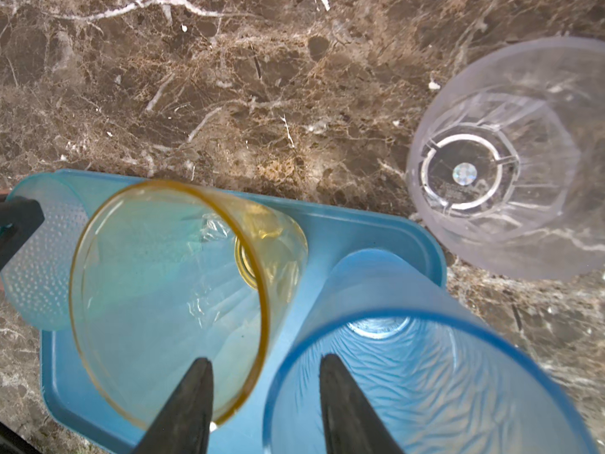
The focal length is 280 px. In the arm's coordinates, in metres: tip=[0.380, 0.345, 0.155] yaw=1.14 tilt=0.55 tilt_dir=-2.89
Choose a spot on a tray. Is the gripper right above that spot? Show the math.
Tray: at (341, 231)
Spot straight below the gripper: (264, 371)
Gap right in the picture ≈ 0.011 m
Gap up in the picture ≈ 0.028 m
Picture right, in the arm's axes = (cos(yaw), sin(yaw)) = (cos(1.14), sin(1.14)) = (0.418, 0.909)
Picture up, in the arm's axes = (-sin(yaw), cos(yaw)) = (-0.909, 0.418)
Move = gap right * picture right + gap up * picture up = 0.011 * (0.418, 0.909) + 0.028 * (-0.909, 0.418) = (-0.021, 0.022) m
Goal = tip + move = (0.380, 0.345) + (-0.021, 0.022) = (0.359, 0.367) m
Distance to move = sqrt((-0.021)^2 + 0.022^2) = 0.030 m
Lined up (within 0.02 m)? 0.030 >= 0.02, so no
